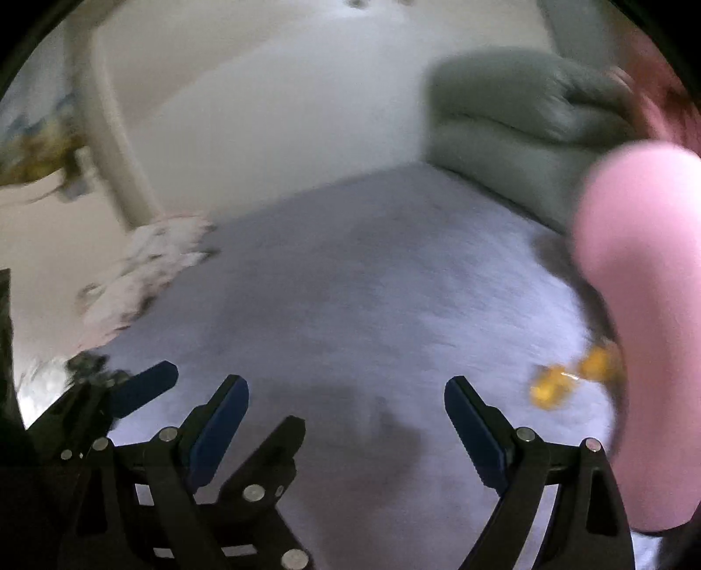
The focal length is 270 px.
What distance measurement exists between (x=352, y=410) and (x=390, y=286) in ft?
0.651

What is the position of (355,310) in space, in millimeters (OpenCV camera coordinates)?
(12, 9, 383)

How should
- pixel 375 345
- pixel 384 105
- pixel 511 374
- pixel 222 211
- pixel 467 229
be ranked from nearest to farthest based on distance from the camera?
pixel 511 374 → pixel 375 345 → pixel 467 229 → pixel 384 105 → pixel 222 211

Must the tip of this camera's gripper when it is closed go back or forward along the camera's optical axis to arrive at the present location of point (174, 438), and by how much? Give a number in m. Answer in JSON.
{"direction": "back", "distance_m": 0.065}

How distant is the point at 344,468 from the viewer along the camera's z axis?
220 millimetres

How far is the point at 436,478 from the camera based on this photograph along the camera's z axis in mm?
187

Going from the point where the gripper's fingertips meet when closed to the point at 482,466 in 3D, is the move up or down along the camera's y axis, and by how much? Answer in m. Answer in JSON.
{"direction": "down", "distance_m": 0.019}

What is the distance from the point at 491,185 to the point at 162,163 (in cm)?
117.5

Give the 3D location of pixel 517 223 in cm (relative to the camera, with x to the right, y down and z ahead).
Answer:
(32.4, -15.2, 42.4)

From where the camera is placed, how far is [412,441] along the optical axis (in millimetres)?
223

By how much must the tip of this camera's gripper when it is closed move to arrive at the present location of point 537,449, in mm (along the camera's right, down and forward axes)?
(58, 9, -70)

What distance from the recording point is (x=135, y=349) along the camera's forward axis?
0.492 m

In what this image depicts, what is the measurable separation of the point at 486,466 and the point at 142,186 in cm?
135.5

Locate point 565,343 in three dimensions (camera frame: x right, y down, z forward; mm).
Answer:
(250, 45, 231)

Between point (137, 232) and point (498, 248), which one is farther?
point (137, 232)

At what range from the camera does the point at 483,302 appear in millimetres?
320

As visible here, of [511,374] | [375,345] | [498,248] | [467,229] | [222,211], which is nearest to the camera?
[511,374]

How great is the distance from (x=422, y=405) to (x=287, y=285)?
327 millimetres

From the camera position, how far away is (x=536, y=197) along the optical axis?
0.383 m

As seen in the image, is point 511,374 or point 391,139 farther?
point 391,139

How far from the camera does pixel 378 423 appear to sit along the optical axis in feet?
0.813

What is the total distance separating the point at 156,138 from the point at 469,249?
1.178 metres

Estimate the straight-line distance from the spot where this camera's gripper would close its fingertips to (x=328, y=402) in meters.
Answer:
0.171

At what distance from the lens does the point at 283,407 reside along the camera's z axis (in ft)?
0.959

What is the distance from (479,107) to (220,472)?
86.8 cm

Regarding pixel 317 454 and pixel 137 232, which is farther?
pixel 137 232

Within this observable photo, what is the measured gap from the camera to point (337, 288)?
43.4cm
